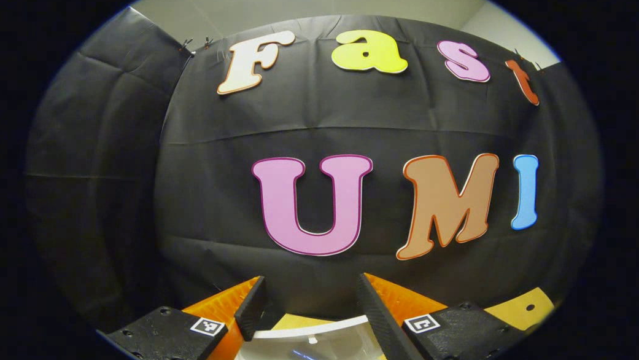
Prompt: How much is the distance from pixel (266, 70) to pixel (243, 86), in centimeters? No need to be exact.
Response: Around 9 centimeters.

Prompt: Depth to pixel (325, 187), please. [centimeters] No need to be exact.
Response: About 48 centimeters from the camera.

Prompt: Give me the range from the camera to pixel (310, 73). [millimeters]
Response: Maybe 497 millimeters.

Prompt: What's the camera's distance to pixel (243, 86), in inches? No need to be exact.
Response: About 21 inches.

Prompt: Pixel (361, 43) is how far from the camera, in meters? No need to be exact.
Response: Around 0.47 meters.

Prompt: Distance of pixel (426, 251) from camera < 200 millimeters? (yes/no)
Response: No

